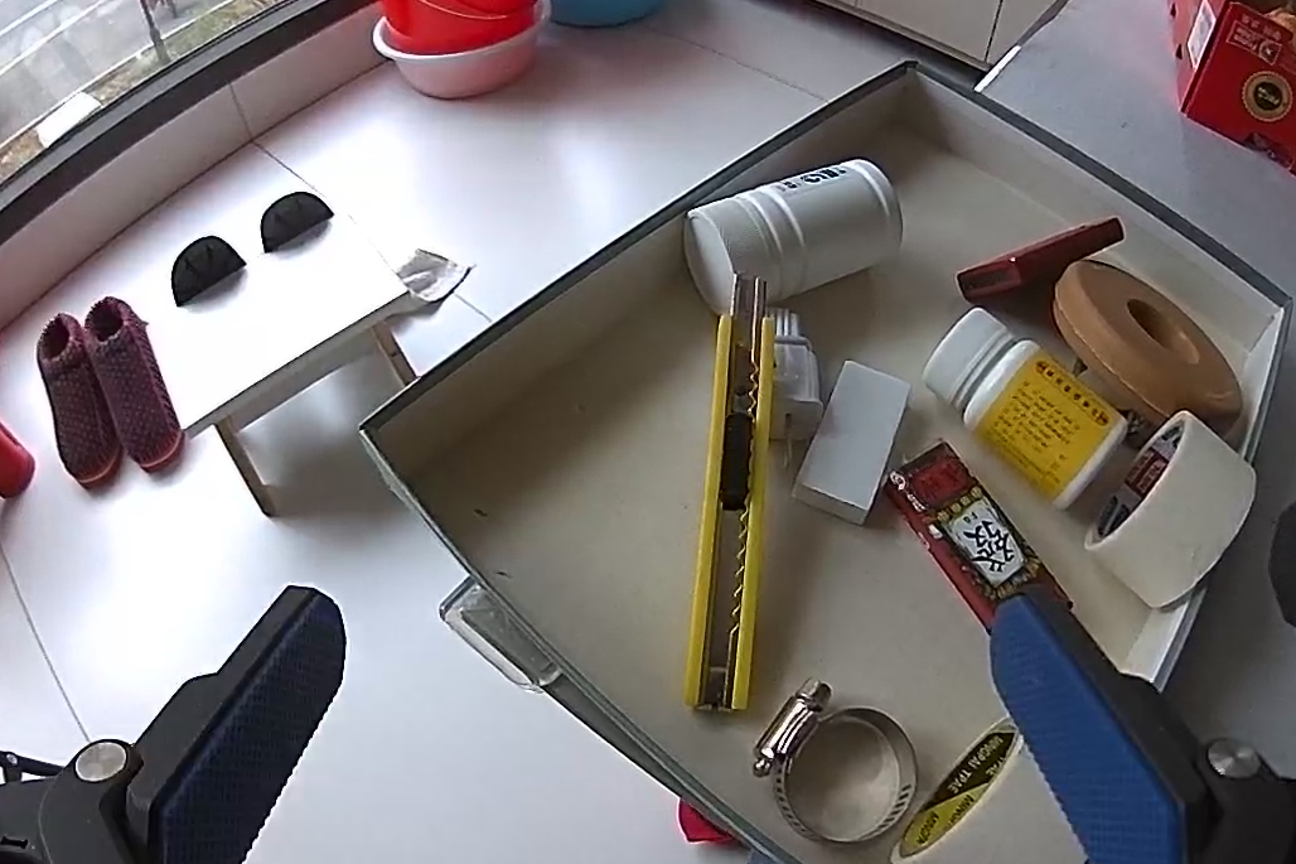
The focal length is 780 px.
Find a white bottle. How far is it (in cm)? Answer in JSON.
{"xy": [794, 233], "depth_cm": 24.1}
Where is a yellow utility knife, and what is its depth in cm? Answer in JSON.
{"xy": [730, 469], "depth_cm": 20.5}
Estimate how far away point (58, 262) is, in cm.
102.3
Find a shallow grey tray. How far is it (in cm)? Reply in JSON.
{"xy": [1268, 319], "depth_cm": 25.4}
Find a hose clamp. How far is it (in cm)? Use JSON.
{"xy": [842, 753], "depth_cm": 17.8}
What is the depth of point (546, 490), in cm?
22.4
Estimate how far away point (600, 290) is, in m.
0.242
